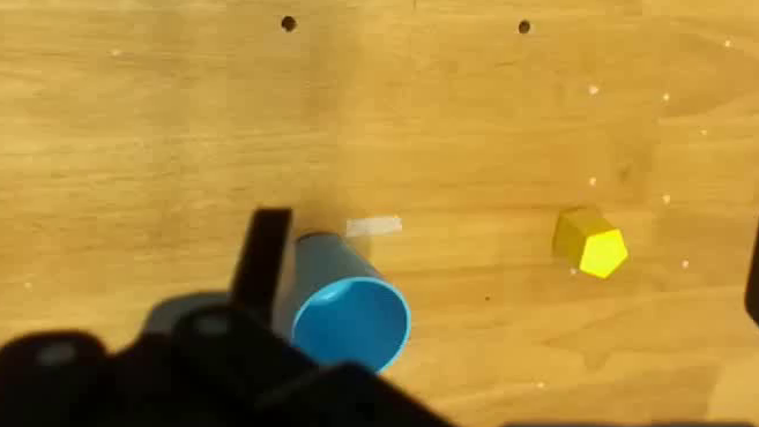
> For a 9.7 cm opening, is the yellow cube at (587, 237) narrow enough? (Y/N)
Y
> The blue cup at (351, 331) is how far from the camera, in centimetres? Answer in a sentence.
The distance from the camera to the blue cup at (351, 331) is 59.0 cm.
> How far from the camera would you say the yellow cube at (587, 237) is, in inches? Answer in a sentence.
The camera sees the yellow cube at (587, 237) at a depth of 24.7 in.
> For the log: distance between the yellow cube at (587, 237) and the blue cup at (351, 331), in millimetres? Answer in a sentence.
The Euclidean distance from the yellow cube at (587, 237) to the blue cup at (351, 331) measures 188 mm.
